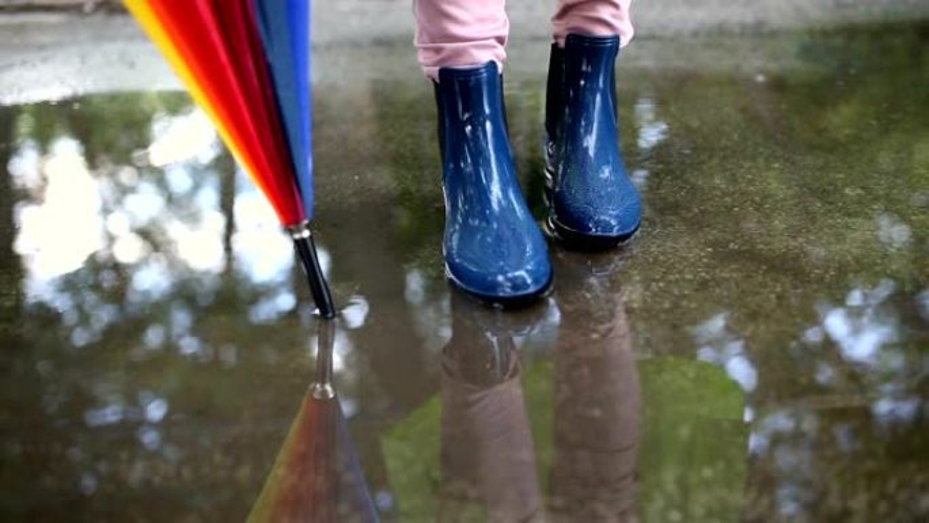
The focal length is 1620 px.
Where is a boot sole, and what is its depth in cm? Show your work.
Location: (503, 299)
Opposite edges: (448, 280), (546, 295)
Size in the image = sqrt((546 - 448)^2 + (295 - 280)^2) = 99 px
Actual size: about 9.2 cm
Distance from the camera = focal length * actual size / size in the image = 1620 * 9.2 / 99 = 150.5 cm
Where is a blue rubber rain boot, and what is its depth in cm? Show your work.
Location: (485, 194)
Opposite edges: (461, 69), (507, 303)
Size in the image = sqrt((507 - 461)^2 + (303 - 69)^2) = 238 px
Actual size: about 22.5 cm
Distance from the camera = focal length * actual size / size in the image = 1620 * 22.5 / 238 = 153.2 cm
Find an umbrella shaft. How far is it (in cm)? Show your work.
Location: (314, 275)
Opposite edges: (300, 237), (329, 317)
Size in the image = sqrt((329 - 300)^2 + (317 - 237)^2) = 85 px
Actual size: about 7.7 cm
Distance from the camera = focal length * actual size / size in the image = 1620 * 7.7 / 85 = 146.8 cm
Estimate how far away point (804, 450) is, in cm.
132.0
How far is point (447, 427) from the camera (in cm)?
136.3
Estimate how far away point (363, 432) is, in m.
1.357
